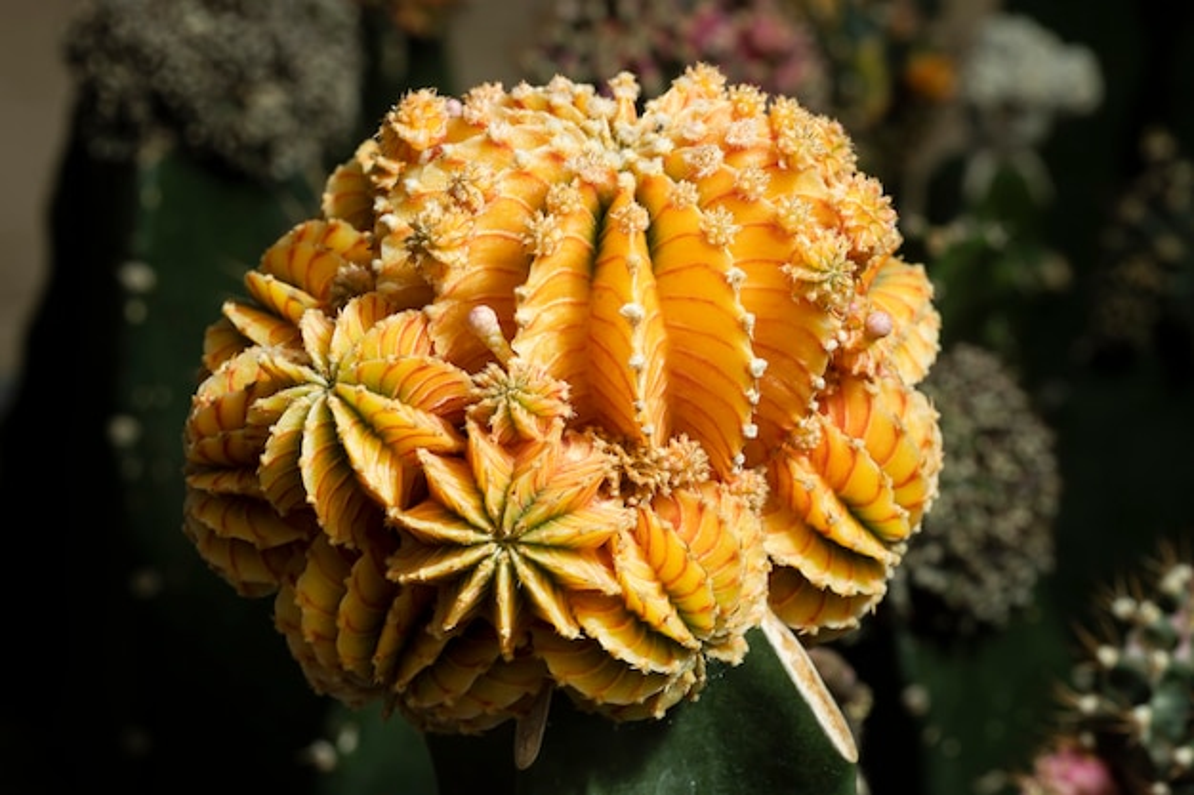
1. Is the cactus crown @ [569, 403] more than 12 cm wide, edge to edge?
no
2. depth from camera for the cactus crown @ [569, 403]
roughly 22 cm
